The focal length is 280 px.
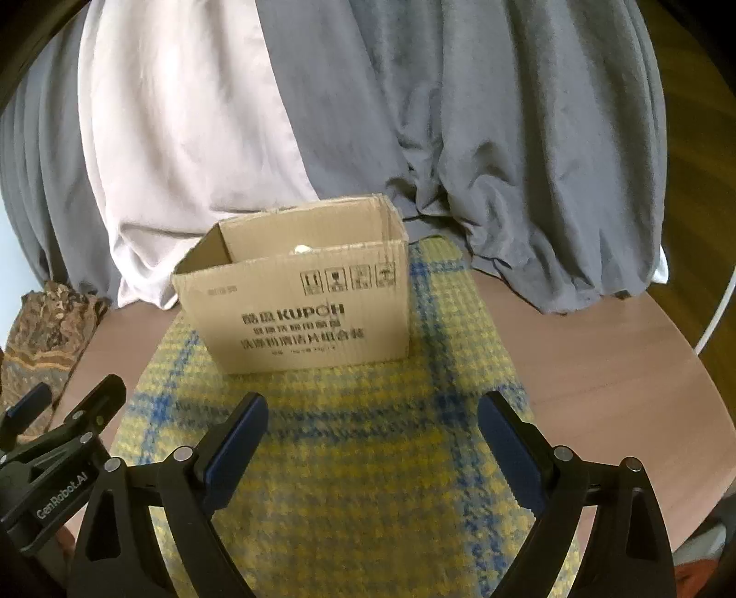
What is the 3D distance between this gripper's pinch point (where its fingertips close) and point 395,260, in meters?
0.139

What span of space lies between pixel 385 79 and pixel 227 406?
19.70 inches

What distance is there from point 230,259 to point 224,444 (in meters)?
0.361

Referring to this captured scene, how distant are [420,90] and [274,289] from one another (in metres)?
0.409

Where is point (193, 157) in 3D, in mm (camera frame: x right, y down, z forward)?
(-316, -281, 370)

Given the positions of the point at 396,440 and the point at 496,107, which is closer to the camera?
the point at 396,440

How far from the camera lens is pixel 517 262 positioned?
16.47 inches

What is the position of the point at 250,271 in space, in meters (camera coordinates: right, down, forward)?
(-0.107, -0.039, 0.232)

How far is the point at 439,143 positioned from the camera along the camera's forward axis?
411 mm

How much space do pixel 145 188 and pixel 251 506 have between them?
0.484 m

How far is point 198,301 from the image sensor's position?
0.805 ft

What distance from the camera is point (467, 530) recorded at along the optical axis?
0.174 m

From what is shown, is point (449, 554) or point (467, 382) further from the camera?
point (467, 382)

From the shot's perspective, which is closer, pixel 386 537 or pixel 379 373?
pixel 386 537

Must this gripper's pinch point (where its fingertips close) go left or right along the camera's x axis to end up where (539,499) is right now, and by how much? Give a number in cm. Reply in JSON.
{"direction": "right", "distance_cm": 4.5}

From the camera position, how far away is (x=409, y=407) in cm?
27.8

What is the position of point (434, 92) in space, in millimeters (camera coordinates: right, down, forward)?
(109, -391, 373)

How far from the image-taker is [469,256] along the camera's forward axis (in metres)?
0.507

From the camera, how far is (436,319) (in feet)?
1.234

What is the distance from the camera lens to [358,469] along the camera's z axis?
23.1 centimetres

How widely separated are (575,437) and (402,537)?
0.203m

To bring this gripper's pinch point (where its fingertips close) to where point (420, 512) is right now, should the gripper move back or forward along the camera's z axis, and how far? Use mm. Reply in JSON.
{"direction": "forward", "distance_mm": 65}

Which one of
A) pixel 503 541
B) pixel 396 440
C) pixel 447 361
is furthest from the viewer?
pixel 447 361

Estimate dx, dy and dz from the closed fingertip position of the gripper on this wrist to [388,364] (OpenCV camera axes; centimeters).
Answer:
(1.8, 1.9, 19.6)

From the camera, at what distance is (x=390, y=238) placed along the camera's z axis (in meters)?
0.337

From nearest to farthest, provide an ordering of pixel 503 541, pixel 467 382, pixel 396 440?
pixel 503 541 < pixel 396 440 < pixel 467 382

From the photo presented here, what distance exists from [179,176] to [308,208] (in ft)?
0.958
